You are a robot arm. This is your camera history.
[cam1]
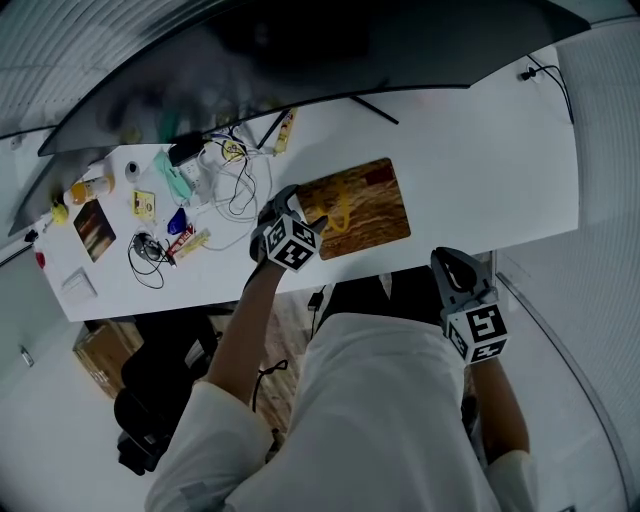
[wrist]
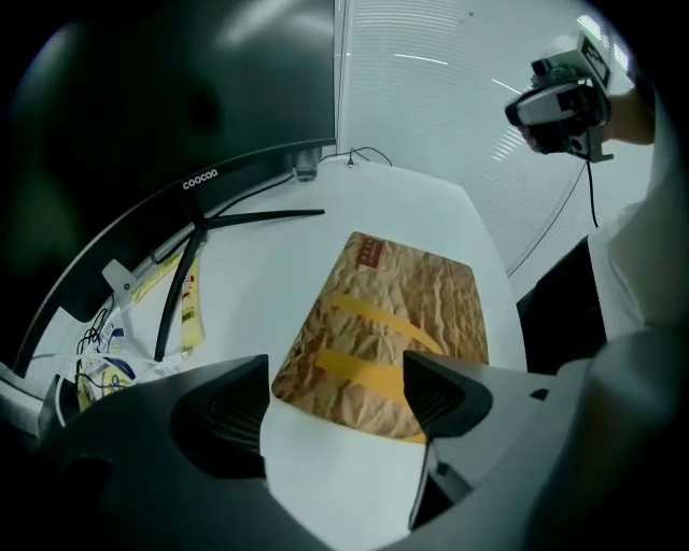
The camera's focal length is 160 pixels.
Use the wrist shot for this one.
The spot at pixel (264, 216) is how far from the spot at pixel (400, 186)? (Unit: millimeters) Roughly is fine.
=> Approx. 397 millimeters.
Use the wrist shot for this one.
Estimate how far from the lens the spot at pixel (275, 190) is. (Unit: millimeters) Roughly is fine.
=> Approx. 361 millimeters.
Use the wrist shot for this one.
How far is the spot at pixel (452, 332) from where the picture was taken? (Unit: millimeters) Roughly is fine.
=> Approx. 152 millimeters.
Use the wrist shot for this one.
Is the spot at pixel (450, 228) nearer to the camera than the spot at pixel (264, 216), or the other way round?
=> The spot at pixel (264, 216).
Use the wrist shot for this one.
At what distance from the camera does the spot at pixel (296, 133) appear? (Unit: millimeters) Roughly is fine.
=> Approx. 213 millimeters.
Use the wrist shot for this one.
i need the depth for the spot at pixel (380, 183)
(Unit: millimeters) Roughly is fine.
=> Approx. 441 millimeters.
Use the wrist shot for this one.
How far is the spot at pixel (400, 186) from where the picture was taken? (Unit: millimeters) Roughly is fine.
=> Approx. 440 millimeters.
